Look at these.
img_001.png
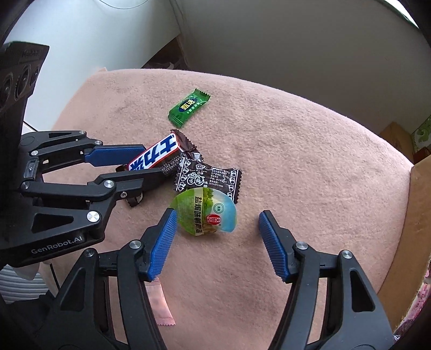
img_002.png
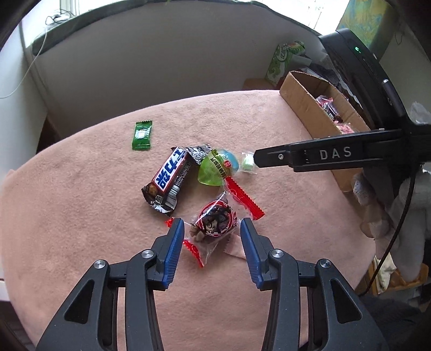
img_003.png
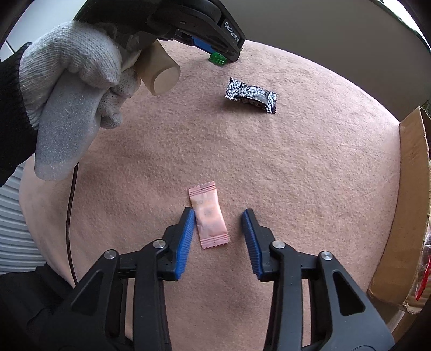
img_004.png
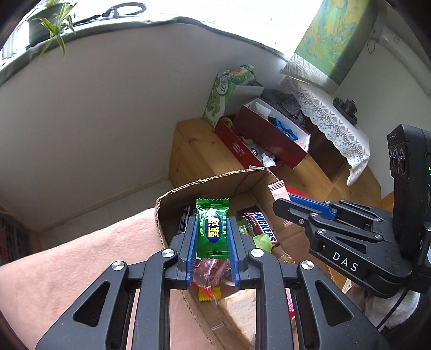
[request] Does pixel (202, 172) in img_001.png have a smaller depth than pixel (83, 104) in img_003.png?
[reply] Nope.
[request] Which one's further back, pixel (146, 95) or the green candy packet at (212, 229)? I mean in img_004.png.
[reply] Pixel (146, 95).
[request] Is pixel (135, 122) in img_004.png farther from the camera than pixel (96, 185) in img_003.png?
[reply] Yep.
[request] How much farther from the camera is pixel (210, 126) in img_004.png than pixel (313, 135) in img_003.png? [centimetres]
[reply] 61.0 cm.
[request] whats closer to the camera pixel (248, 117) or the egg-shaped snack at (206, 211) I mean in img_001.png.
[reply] The egg-shaped snack at (206, 211).
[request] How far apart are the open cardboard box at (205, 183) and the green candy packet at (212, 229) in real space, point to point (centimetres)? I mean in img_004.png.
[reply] 8.0 cm.
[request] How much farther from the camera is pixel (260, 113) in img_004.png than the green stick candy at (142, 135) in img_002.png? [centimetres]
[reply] 45.1 cm.
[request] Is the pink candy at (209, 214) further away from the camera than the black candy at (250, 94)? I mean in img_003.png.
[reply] Nope.
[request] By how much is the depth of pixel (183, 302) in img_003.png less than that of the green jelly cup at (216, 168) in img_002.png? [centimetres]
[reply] 7.8 cm.
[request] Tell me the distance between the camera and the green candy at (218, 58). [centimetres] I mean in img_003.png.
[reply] 17.3 cm.
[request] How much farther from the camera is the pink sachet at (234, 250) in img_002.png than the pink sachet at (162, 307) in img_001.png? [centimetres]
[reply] 5.8 cm.
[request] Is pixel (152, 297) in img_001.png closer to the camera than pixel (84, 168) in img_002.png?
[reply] Yep.
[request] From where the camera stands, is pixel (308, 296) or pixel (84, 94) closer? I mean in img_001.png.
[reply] Pixel (308, 296).
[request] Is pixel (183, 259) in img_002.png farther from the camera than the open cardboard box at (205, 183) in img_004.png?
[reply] Nope.
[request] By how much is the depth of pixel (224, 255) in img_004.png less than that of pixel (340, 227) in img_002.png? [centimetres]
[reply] 7.5 cm.
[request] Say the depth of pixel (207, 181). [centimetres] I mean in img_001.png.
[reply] 12.5 cm.
